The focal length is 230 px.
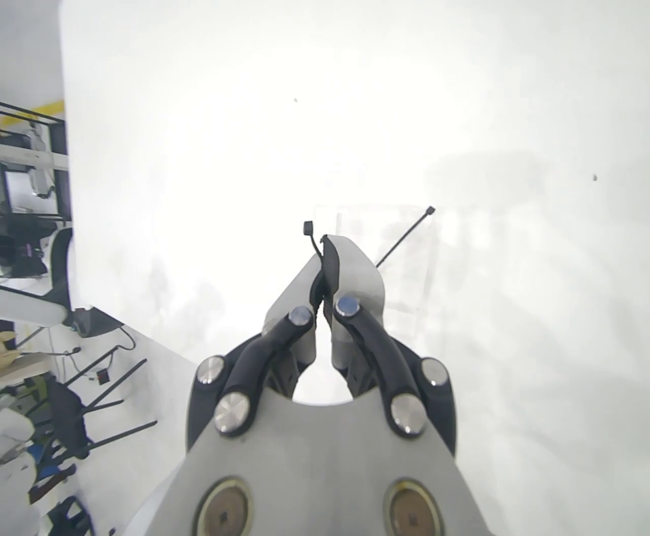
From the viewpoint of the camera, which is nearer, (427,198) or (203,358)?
(427,198)

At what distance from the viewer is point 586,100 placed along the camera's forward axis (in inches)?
5.39

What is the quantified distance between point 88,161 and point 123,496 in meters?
4.073

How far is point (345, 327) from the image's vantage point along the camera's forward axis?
8.3 centimetres

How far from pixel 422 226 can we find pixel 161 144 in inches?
14.35

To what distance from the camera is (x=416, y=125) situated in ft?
0.595

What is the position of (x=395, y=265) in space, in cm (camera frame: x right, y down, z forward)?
(4.8, 1.3, 20.3)

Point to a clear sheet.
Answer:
[421,285]

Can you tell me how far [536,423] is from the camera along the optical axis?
0.551 feet

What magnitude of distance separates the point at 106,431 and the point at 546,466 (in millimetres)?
3771

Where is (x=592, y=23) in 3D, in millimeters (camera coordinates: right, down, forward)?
(148, -135, 131)

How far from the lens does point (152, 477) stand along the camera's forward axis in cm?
204.7

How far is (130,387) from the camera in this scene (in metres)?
1.929

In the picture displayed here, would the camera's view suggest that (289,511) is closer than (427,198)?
Yes

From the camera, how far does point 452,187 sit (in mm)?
176

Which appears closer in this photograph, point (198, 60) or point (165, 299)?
point (198, 60)

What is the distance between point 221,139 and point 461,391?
0.362 meters

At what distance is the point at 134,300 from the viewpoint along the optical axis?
0.410 m
